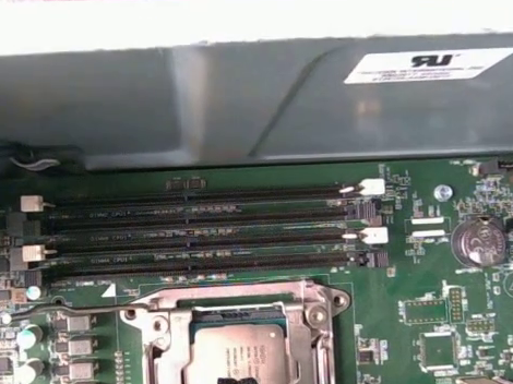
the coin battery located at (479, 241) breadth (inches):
1
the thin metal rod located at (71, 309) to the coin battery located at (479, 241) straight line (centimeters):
18
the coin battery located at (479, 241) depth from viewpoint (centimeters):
19
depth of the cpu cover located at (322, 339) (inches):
7
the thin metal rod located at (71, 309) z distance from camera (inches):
7
